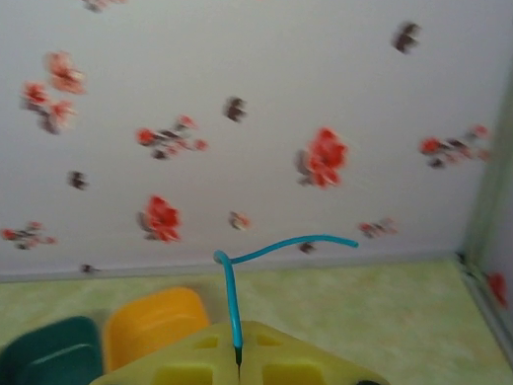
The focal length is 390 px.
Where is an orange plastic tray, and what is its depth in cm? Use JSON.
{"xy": [163, 318], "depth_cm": 68.7}
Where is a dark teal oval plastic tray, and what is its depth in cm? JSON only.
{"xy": [44, 368], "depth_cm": 64.9}
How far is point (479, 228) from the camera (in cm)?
68.8
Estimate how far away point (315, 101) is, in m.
0.605
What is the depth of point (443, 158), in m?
0.644
